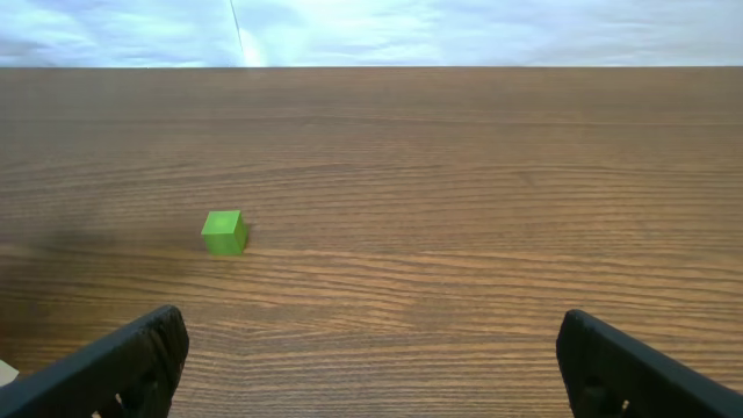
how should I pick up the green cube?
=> grip it by two opposite sides
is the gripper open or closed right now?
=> open
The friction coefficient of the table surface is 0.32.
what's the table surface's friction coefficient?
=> 0.32
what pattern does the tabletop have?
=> wood grain
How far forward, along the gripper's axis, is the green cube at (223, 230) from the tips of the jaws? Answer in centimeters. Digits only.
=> 19.0
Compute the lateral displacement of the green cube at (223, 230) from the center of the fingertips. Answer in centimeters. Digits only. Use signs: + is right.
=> -12.3
